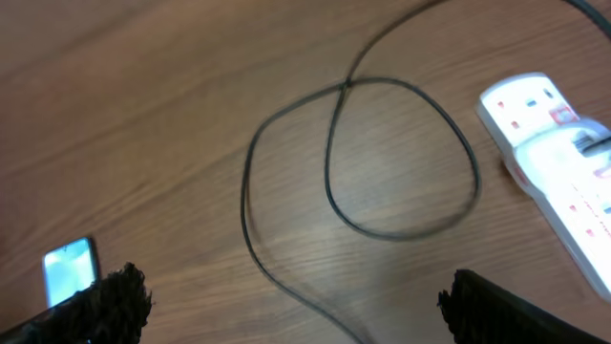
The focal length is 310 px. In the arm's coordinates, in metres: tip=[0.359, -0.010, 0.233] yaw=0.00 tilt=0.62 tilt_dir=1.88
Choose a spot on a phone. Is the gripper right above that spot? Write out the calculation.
Phone: pixel (69, 263)
Going straight down, the gripper lands at: (350, 239)
Gap right in the image ≈ -0.356 m
Gap up in the image ≈ -0.039 m
Image right, in the arm's axes = (cos(yaw), sin(yaw)) = (cos(0.00), sin(0.00)) = (1.000, 0.000)
Image up, in the arm's axes = (-sin(yaw), cos(yaw)) = (0.000, 1.000)
Move = gap right × image right + gap up × image up = -0.356 × (1.000, 0.000) + (-0.039) × (0.000, 1.000) = (-0.356, -0.039) m
Goal = tip + move = (0.359, -0.010) + (-0.356, -0.039) = (0.003, -0.049) m
Distance to move = √((-0.356)² + (-0.039)²) = 0.358 m
Lined up (within 0.02 m)? 0.358 ≥ 0.02, so no
